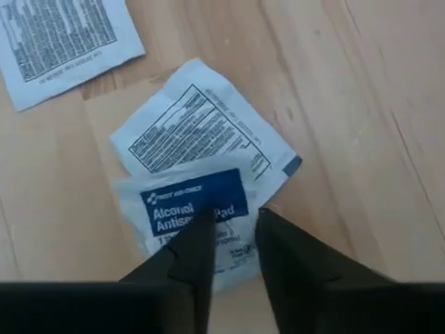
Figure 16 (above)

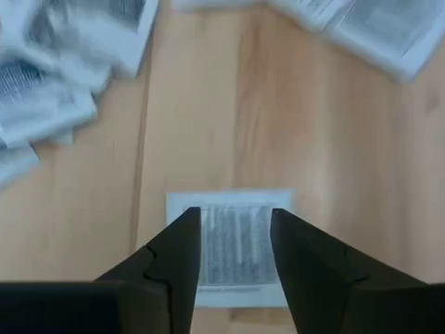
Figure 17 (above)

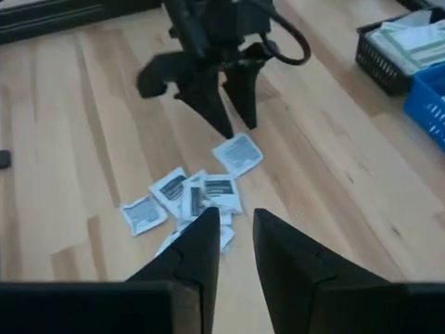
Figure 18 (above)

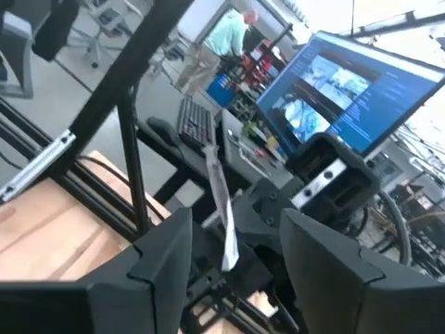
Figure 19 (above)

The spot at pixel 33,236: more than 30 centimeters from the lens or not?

yes

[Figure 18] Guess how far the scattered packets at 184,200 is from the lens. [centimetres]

roughly 34.1 centimeters

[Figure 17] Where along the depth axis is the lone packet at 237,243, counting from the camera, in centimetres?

roughly 13.5 centimeters

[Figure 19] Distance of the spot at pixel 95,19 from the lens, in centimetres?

roughly 320.9 centimeters

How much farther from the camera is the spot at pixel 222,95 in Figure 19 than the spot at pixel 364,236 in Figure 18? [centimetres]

363.1 centimeters

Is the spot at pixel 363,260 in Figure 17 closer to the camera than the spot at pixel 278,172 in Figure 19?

yes

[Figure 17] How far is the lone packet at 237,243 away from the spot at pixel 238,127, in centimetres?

roughly 5.4 centimeters

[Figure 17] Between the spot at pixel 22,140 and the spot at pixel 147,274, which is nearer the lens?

the spot at pixel 147,274

